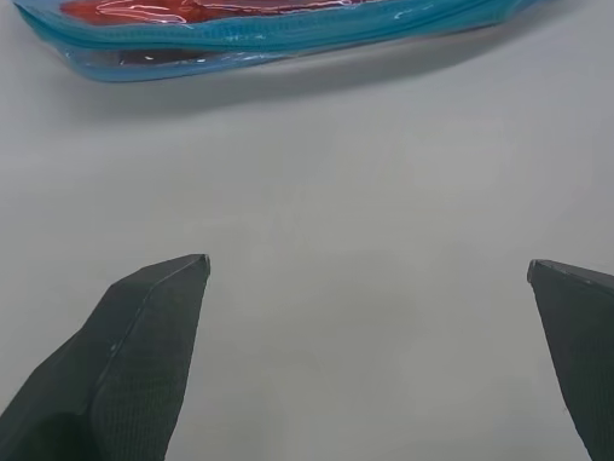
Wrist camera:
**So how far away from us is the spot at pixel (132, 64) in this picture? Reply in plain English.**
0.201 m.

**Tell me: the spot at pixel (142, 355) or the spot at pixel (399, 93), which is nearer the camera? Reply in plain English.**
Closer: the spot at pixel (142, 355)

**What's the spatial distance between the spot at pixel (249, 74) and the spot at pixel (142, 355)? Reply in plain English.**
About 0.165 m apart.

